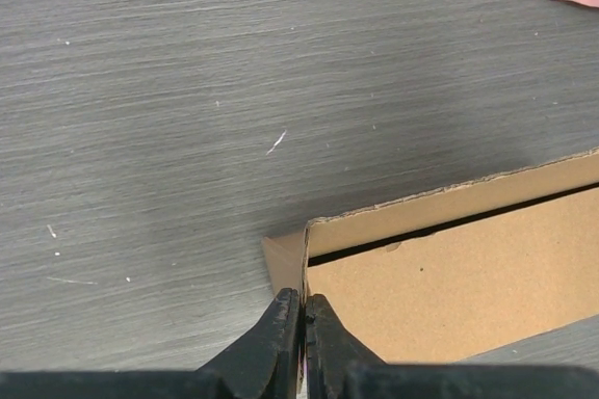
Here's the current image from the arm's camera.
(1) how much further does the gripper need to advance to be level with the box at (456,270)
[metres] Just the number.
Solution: 0.033
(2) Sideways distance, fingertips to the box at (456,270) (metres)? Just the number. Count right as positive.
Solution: 0.066
